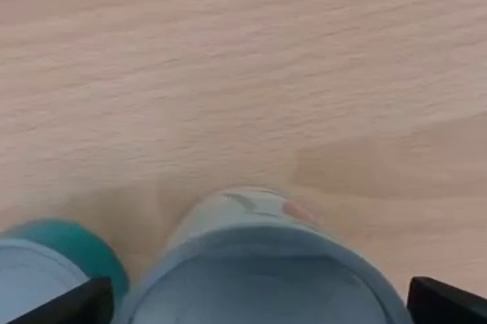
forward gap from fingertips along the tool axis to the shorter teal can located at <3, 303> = 2.8 centimetres
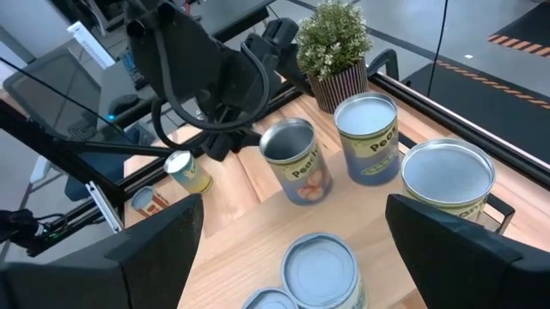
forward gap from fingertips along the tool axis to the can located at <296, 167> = 20.4 centimetres
